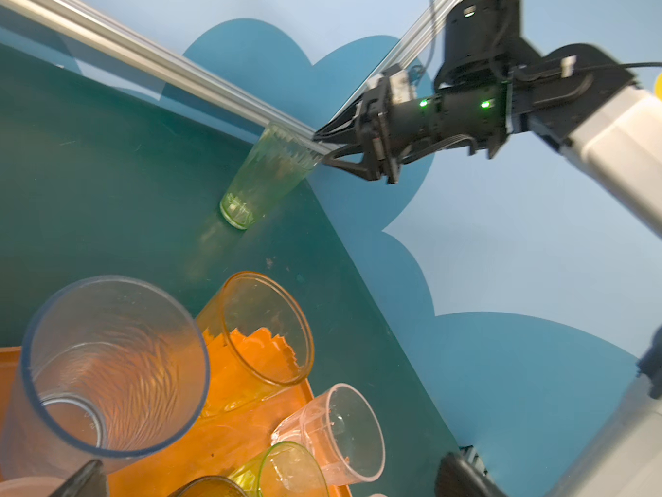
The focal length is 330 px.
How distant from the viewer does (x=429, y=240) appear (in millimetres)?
752

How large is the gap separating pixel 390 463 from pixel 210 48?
2.126ft

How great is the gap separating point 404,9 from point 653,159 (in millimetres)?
568

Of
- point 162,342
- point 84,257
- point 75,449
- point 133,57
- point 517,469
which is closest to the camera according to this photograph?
point 75,449

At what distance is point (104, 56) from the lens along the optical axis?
0.426 meters

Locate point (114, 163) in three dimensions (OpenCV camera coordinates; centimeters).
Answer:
(-26.4, -9.6, 36.6)

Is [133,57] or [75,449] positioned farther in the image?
[133,57]

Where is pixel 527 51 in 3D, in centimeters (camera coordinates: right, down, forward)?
(17.1, -16.3, 35.3)

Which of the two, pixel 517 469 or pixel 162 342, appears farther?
pixel 517 469

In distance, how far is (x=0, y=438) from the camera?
6.27 inches

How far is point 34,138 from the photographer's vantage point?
0.990 ft

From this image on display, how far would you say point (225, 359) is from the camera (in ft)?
0.623

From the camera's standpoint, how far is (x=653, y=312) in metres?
0.606

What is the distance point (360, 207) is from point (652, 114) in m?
0.544

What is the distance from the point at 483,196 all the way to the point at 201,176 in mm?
539

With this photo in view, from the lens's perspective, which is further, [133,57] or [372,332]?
[372,332]

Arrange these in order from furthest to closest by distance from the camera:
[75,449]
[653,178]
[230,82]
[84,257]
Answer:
[230,82] > [653,178] > [84,257] > [75,449]

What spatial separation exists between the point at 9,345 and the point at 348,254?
2.011ft

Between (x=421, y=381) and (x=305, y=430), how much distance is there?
17.08 inches

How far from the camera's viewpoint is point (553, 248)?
666 millimetres

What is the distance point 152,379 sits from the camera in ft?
0.594

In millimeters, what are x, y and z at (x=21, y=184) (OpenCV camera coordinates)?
(-288, -57, 264)

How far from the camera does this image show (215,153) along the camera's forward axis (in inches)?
22.07
